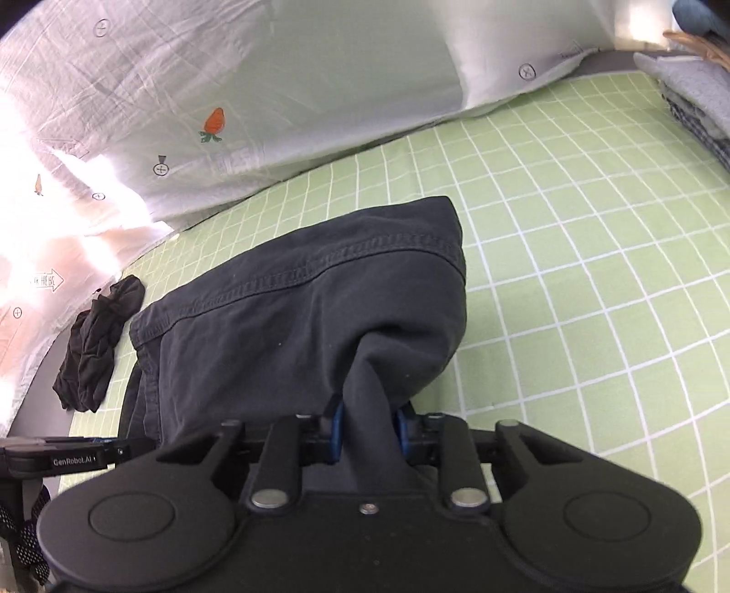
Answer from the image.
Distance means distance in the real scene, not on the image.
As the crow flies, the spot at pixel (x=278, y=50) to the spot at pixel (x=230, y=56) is 0.06 metres.
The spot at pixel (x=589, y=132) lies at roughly 0.31 metres from the camera.
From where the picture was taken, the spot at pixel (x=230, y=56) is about 0.30 metres away.
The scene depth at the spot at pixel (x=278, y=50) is 0.31 metres.
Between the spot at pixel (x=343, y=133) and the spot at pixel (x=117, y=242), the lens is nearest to the spot at pixel (x=343, y=133).
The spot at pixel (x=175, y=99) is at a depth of 0.34 metres.
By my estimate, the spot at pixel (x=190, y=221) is 0.58 metres from the camera.
